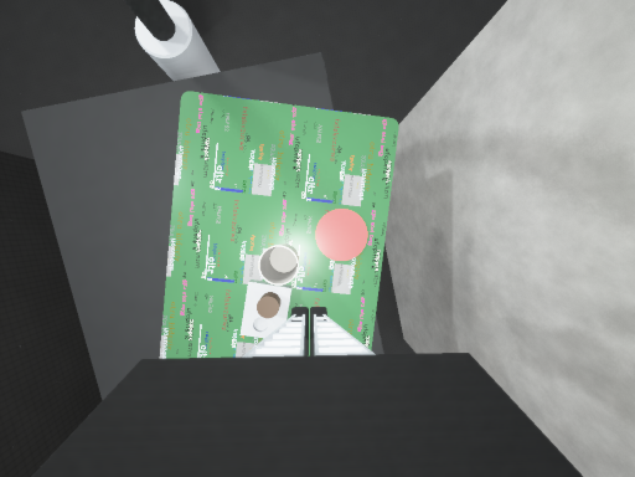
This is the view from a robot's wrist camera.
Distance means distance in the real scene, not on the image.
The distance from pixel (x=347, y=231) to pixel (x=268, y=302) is 17.9 cm.
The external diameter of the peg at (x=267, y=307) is 3.6 cm.
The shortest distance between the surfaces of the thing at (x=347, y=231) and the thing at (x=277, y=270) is 3.8 cm.
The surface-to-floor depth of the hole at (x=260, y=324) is 0.6 cm.
